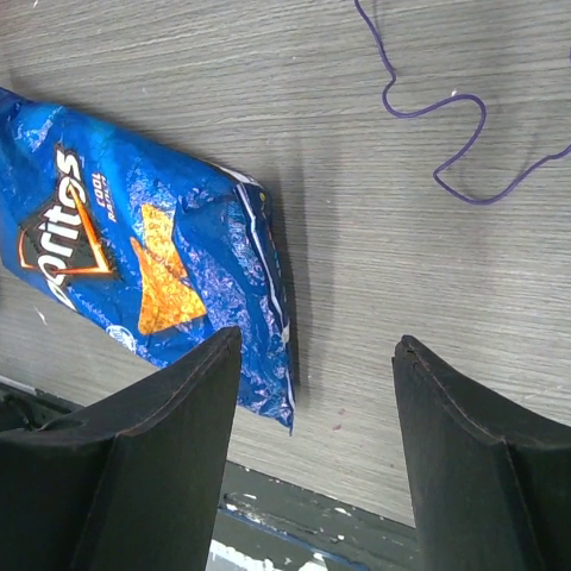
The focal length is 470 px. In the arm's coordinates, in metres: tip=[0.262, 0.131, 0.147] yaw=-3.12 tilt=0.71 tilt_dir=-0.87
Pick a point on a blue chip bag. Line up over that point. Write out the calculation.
Blue chip bag: at (146, 237)
Where the gripper would land: (432, 248)
Gap right in the image ~ -0.192 m
Gap up in the image ~ -0.011 m, ignoring height (the point only appears above the landing spot because of the viewpoint)
Image right, in the arm's axes = (cos(yaw), sin(yaw)) = (cos(-3.12), sin(-3.12)) = (-1.000, -0.022)
Image up, in the arm's axes = (-sin(yaw), cos(yaw)) = (0.022, -1.000)
Move = gap right * image right + gap up * image up = -0.192 * (-1.000, -0.022) + (-0.011) * (0.022, -1.000) = (0.192, 0.015) m
New position = tip + move = (0.262, 0.131) + (0.192, 0.015) = (0.454, 0.146) m
Distance to move = sqrt(0.192**2 + 0.015**2) = 0.193 m
Lined up to begin with (within 0.02 m)? 0.193 >= 0.02, so no
